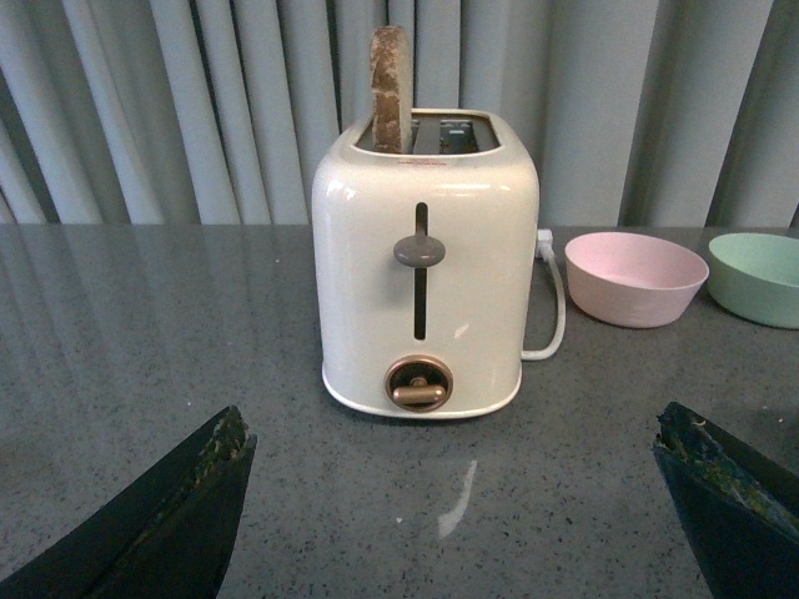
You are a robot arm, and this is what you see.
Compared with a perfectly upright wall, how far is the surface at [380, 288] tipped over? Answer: around 1°
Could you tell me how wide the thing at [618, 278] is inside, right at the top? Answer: around 11 cm
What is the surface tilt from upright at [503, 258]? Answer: around 4°
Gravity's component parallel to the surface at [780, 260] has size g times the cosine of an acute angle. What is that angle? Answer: around 21°
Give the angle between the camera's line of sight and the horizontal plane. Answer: around 29°
